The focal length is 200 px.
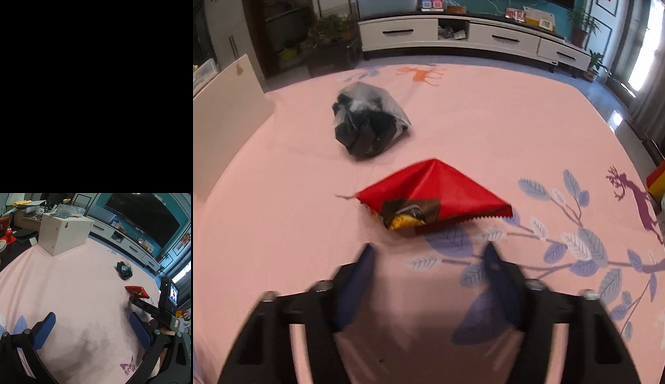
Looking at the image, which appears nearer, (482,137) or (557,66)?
(482,137)

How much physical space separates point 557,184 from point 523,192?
40 mm

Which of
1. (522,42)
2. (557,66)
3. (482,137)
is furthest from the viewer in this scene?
(557,66)

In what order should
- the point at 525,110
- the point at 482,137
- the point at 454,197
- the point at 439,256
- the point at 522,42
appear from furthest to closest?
1. the point at 522,42
2. the point at 525,110
3. the point at 482,137
4. the point at 439,256
5. the point at 454,197

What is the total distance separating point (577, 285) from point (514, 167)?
111 millimetres

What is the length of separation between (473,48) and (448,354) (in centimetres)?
176.5

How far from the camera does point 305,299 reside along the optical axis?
2.50 inches

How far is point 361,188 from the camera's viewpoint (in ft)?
0.496

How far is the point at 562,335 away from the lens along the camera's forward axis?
0.282 ft

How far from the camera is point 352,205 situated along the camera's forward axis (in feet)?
0.469

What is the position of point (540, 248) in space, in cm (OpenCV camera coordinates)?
(7.8, 3.9, 12.3)

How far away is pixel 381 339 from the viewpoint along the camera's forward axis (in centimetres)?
9.3

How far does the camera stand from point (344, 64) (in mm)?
1201

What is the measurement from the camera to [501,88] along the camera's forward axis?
24.2 centimetres

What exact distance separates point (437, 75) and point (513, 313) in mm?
290

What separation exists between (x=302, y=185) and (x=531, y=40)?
6.084 feet

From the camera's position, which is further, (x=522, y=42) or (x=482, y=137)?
(x=522, y=42)

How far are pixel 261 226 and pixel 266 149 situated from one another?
112mm

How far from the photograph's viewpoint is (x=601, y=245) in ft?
0.391

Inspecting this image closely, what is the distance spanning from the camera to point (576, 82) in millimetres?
1302

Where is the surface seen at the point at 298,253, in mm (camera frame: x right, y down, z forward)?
(-95, 45, 120)

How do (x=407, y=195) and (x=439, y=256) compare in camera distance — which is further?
(x=439, y=256)

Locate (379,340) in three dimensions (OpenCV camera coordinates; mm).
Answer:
(-29, 87, 93)
